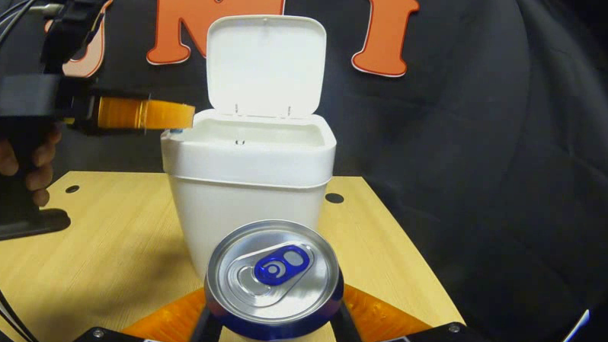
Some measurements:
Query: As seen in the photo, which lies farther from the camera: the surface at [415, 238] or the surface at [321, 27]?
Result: surface at [415, 238]
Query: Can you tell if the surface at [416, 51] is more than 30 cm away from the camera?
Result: yes
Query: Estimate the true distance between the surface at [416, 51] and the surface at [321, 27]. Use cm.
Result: 35.5
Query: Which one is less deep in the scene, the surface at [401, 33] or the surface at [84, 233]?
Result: surface at [84, 233]
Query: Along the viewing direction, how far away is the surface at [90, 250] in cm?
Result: 34.7
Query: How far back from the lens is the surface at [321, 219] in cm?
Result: 57.9
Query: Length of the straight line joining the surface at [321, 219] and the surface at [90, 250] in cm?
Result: 55.5
